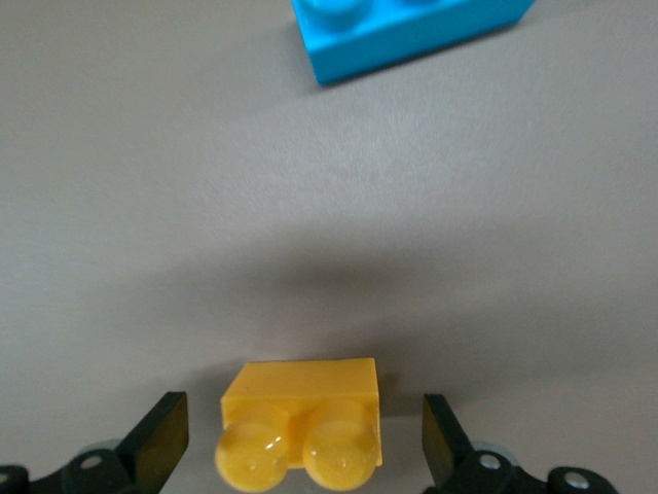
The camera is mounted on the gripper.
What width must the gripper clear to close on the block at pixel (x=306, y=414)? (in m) 0.057
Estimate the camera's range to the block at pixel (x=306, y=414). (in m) 0.153
